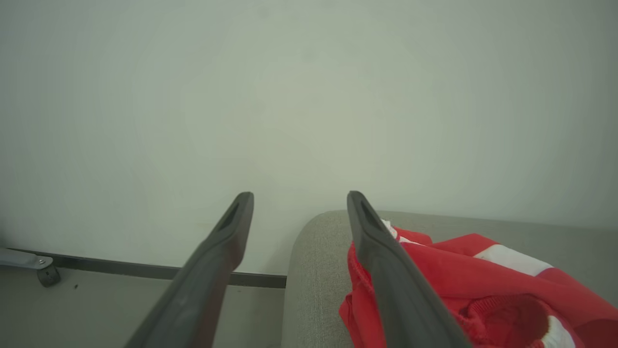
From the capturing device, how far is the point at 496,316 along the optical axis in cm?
18.5

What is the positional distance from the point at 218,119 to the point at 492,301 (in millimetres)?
496

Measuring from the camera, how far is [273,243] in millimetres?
617

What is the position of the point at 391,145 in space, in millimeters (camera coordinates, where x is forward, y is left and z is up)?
(485, -169, 97)

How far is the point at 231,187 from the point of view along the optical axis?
54.2cm

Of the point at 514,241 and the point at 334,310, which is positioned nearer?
the point at 334,310

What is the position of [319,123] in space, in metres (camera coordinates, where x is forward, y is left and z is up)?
(0.471, -0.021, 0.138)

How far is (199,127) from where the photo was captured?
0.48 meters

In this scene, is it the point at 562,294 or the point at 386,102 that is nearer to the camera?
the point at 562,294

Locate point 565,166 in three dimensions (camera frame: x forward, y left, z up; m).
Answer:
(0.482, -0.549, 0.057)

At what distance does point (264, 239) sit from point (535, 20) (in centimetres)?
68.7

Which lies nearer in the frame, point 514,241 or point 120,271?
point 514,241

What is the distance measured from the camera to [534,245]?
0.43m

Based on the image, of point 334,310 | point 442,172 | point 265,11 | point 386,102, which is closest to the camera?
point 334,310

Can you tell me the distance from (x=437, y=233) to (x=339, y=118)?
0.922 feet

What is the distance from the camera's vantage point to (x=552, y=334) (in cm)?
13.9

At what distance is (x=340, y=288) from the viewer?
315 mm

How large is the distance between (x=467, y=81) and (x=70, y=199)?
0.92 m

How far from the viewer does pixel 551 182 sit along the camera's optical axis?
50.2cm

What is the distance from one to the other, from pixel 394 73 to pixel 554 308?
0.40 metres

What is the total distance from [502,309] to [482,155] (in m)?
0.40

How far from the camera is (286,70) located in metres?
0.43

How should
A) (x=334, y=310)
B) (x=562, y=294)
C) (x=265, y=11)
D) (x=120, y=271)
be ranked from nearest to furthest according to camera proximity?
(x=562, y=294) → (x=334, y=310) → (x=265, y=11) → (x=120, y=271)
